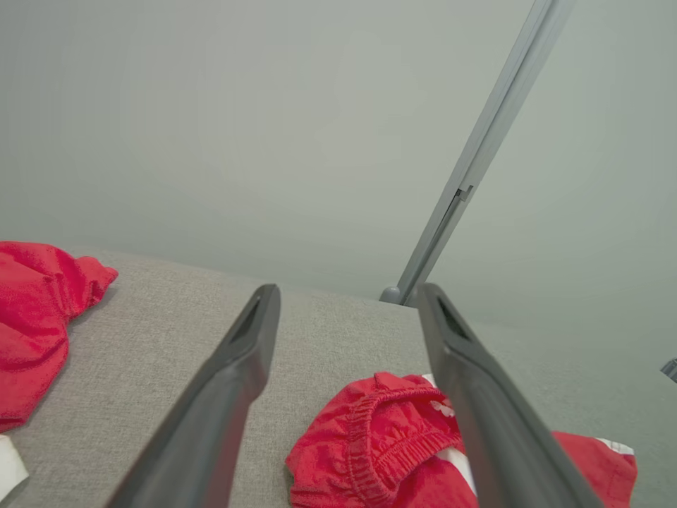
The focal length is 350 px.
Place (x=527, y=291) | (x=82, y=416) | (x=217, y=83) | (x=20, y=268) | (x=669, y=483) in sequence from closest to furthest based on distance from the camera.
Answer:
(x=82, y=416) < (x=20, y=268) < (x=669, y=483) < (x=217, y=83) < (x=527, y=291)

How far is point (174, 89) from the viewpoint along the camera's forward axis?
0.529m

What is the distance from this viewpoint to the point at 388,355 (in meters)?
0.358

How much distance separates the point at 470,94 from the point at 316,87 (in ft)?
0.868

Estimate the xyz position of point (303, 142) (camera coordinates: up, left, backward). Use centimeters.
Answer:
(19.1, 5.9, -59.3)

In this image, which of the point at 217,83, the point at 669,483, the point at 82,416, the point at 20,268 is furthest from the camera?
the point at 217,83

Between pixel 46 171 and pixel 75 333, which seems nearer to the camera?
pixel 75 333

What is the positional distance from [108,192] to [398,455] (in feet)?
2.022

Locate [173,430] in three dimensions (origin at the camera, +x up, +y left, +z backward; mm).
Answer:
(-31, 29, -63)

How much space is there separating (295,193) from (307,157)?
0.228ft

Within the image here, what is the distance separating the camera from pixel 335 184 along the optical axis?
2.095 feet

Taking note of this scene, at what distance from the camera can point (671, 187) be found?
0.719 metres

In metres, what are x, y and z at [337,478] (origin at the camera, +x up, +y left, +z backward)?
(-0.127, 0.001, -0.199)

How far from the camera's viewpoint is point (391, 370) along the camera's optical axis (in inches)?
13.17

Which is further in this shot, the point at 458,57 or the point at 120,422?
the point at 458,57

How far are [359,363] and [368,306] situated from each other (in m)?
0.117

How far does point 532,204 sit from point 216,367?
787 mm

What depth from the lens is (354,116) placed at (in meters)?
0.582

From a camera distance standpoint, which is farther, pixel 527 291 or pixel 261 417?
pixel 527 291

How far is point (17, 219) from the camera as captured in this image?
1.959ft

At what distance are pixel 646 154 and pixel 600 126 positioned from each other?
14.1 centimetres

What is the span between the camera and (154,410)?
0.234 metres

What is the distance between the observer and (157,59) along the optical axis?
50.4 cm
